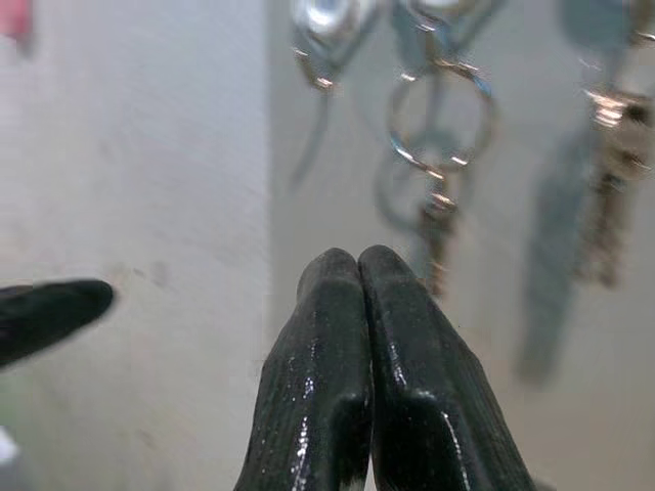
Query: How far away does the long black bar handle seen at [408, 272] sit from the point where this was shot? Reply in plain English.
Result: I don't see a long black bar handle.
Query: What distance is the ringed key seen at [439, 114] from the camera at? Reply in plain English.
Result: That's 15.3 centimetres.
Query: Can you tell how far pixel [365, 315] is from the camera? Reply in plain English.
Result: Approximately 7.2 centimetres.
